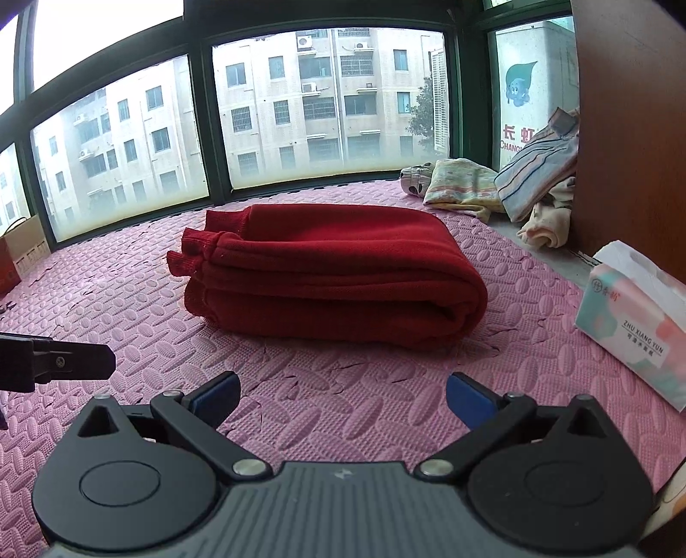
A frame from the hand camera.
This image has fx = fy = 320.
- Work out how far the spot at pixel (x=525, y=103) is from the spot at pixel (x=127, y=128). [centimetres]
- About 111.1 centimetres, straight-line.
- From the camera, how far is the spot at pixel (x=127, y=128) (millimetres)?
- It's about 581 millimetres away.
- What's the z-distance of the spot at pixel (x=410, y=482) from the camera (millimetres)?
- Roughly 52 millimetres from the viewpoint.
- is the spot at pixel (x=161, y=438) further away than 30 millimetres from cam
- yes
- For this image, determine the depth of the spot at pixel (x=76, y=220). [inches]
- It's about 26.2 inches away.
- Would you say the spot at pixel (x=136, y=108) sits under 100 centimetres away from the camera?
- yes
